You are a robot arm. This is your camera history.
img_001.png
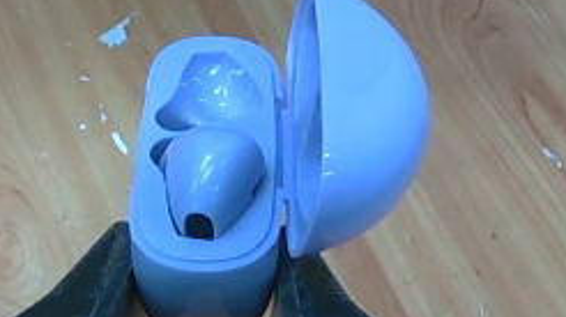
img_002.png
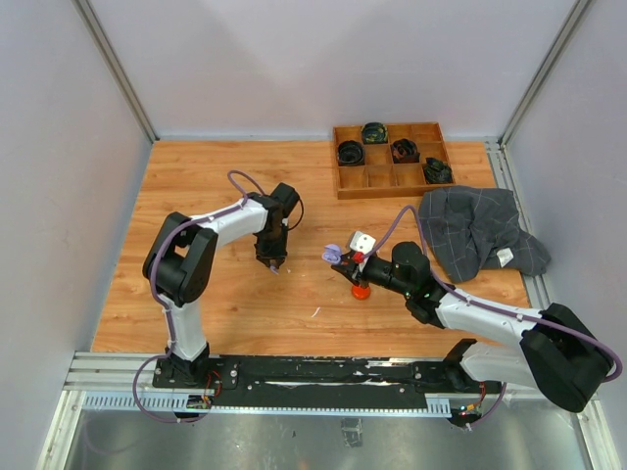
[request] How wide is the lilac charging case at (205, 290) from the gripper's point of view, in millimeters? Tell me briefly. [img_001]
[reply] Close to 45 mm.
